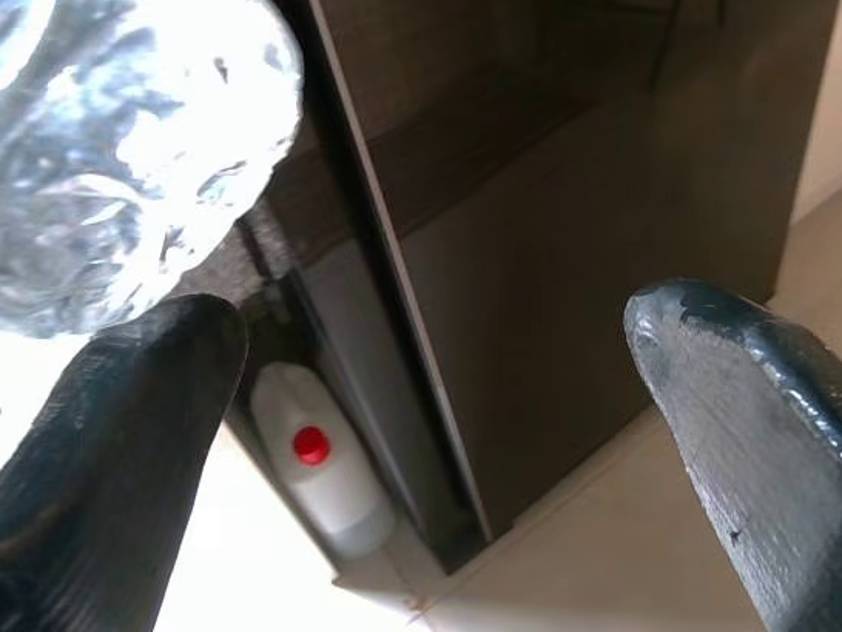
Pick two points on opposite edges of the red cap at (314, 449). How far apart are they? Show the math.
True span ≈ 4.3 cm
Edges: (298, 432), (325, 460)
Span in the image = sqrt((325 - 298)^2 + (460 - 432)^2) = 39 px
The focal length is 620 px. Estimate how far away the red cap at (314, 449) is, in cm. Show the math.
Distance from the camera = focal length * true span / span in the image = 620 * 4.3 / 39 = 68.4 cm
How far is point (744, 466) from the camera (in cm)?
7.3
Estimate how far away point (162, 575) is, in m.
0.072
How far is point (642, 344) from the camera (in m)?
0.099
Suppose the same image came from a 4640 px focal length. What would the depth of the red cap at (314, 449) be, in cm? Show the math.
Distance from the camera = focal length * true span / span in the image = 4640 * 4.3 / 39 = 511.6 cm
